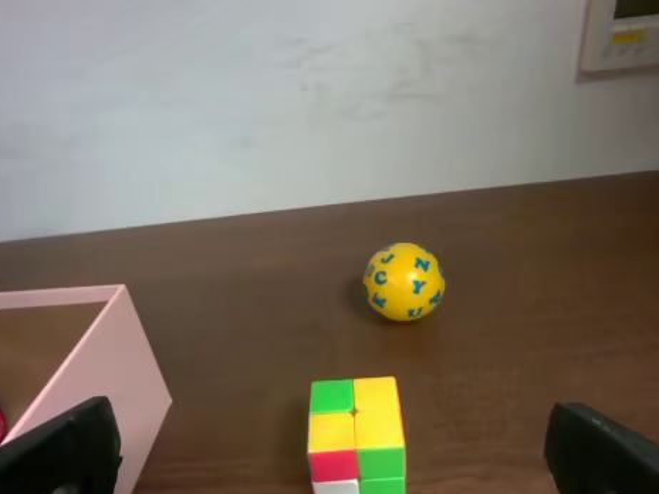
With y pointing up, when moving the mouse from the colour cube near <357, 439> to the ball, is the vertical offset negative or positive?
1) negative
2) positive
=> 2) positive
Would the ball need a longer hook than the colour cube near <357, 439> to pull it in to the camera?
1) no
2) yes
=> 2) yes
If this photo were converted to a disparity image with closer points shown lighter, which would be lighter, the ball or the colour cube near <357, 439>?
1) the ball
2) the colour cube
=> 2) the colour cube
